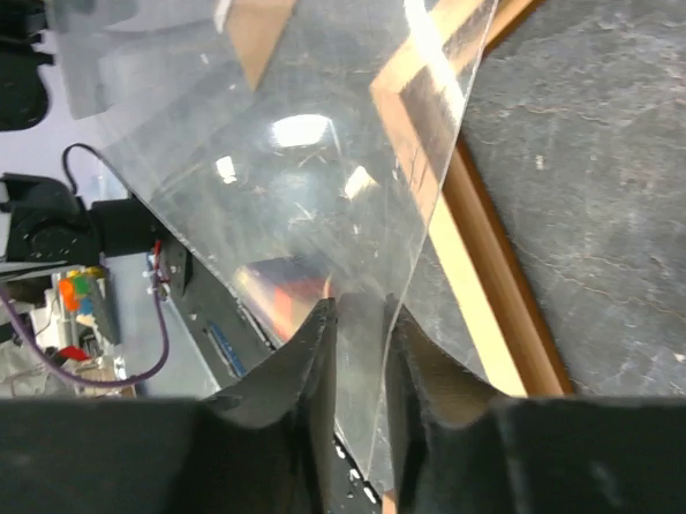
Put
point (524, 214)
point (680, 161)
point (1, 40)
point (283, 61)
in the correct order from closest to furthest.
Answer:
point (680, 161) → point (524, 214) → point (283, 61) → point (1, 40)

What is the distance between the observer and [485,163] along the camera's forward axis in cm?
19.9

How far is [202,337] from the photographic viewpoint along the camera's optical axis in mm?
510

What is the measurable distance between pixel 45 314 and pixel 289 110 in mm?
1369

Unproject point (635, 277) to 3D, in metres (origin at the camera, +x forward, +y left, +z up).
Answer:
(0.158, -0.096, -0.007)

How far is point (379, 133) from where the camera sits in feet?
0.782

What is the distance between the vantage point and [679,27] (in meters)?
0.136

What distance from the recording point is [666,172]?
0.476 feet

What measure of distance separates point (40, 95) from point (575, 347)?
17.35 inches

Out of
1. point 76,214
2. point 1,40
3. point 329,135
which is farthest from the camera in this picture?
point 76,214

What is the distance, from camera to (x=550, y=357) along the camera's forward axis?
182mm

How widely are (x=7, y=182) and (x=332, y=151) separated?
373mm

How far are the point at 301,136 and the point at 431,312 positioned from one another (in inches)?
5.25

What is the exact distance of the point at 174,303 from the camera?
571 millimetres

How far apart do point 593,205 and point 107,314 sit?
0.896 meters

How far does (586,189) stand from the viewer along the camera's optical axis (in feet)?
0.546

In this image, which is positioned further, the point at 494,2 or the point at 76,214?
the point at 76,214

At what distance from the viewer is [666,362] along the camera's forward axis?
154 mm

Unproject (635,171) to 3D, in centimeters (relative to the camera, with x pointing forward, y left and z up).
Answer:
(15.3, -9.3, 2.7)

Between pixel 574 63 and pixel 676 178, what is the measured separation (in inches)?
1.99

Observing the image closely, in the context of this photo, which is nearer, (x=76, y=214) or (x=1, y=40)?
(x=1, y=40)

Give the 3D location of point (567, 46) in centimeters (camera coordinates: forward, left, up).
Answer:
(16.4, -7.6, 7.1)

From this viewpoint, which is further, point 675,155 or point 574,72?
point 574,72
